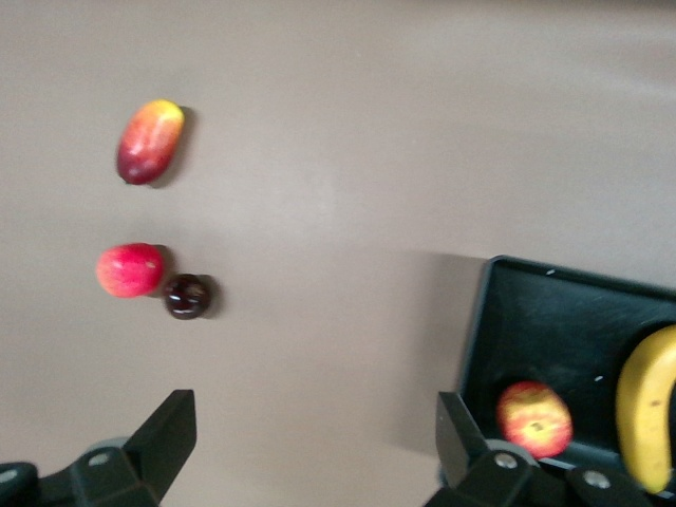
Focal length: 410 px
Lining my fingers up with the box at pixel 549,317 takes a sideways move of 249 millimeters to the right.
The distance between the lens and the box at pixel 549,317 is 468 millimeters.
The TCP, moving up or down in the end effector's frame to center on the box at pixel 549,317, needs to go 33 millimeters down.
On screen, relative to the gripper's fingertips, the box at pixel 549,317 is higher.
